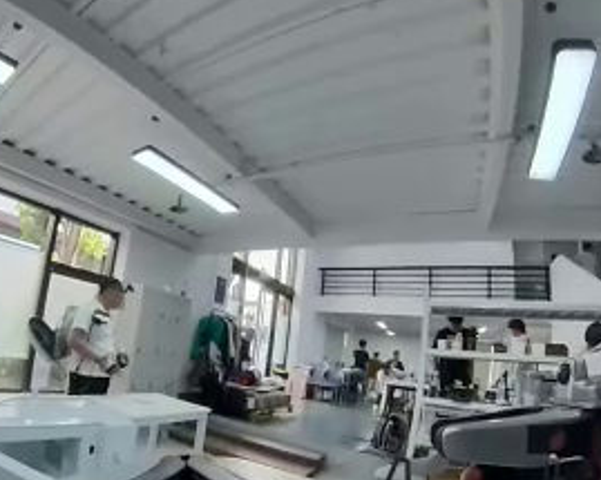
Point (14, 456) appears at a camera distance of 1.7 ft.
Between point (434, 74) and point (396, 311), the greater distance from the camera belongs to point (396, 311).
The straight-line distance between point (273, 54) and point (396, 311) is 17.4 ft.
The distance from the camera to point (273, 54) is 6.4 ft.
